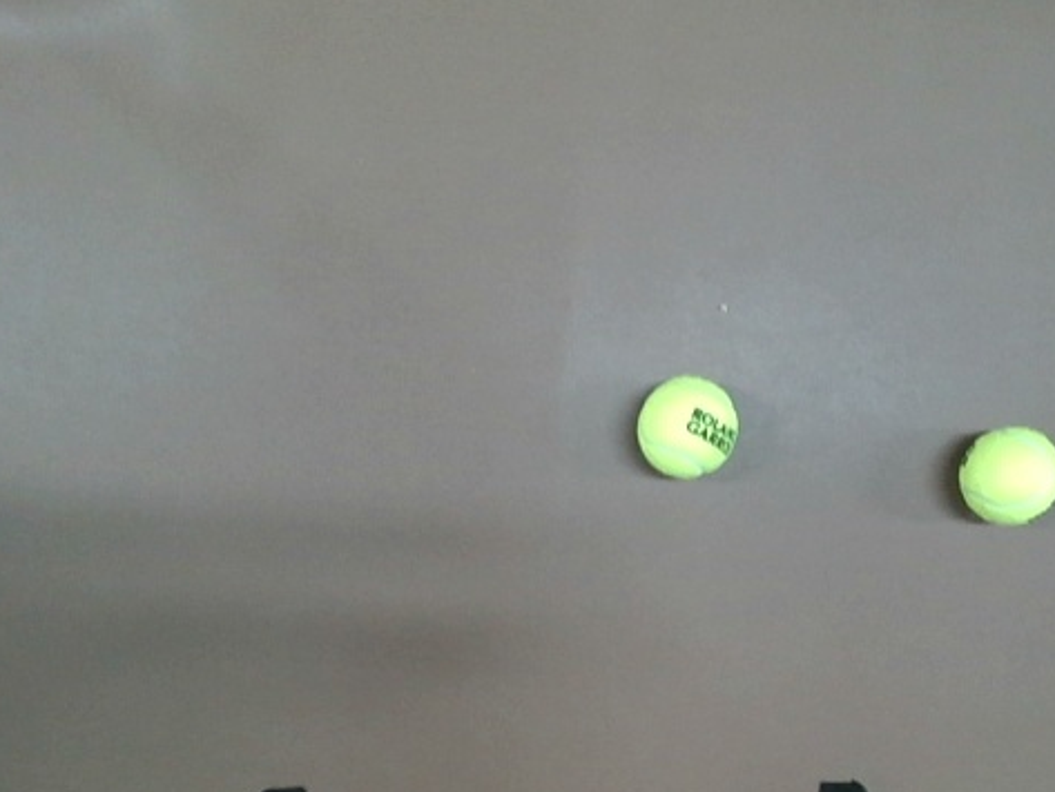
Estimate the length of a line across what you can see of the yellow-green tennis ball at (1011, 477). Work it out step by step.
Real span ≈ 6.5 cm
Opposite edges: (1011, 427), (1011, 523)
Span in the image = 523 - 427 = 96 px
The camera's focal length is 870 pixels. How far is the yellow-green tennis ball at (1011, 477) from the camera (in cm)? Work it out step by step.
Distance from the camera = focal length × real span / span in the image = 870 × 6.5 / 96 = 58.9 cm
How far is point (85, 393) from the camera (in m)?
0.601
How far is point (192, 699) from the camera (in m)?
0.620
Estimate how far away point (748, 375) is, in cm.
61.8
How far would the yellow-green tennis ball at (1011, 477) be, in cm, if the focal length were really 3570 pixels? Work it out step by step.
Distance from the camera = focal length × real span / span in the image = 3570 × 6.5 / 96 = 241.7 cm
